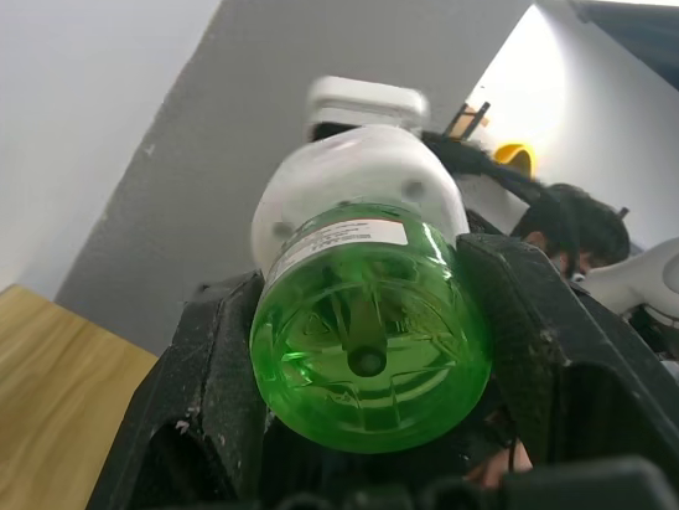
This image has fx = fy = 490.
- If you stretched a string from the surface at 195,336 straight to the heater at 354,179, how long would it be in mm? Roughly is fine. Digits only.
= 60
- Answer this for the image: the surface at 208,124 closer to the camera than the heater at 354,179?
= no
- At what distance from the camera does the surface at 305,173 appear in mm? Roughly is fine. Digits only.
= 122
